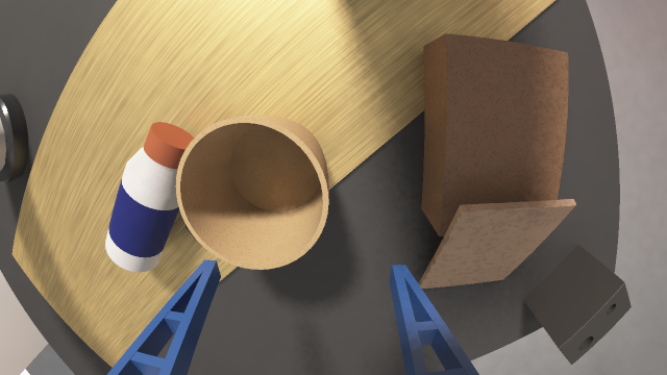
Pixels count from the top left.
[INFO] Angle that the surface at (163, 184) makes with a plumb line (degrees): 45 deg
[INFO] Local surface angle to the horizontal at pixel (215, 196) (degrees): 85 deg
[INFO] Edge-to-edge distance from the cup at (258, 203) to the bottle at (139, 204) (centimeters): 1.4cm
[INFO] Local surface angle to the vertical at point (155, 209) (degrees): 49 deg
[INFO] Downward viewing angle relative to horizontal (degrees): 73 deg
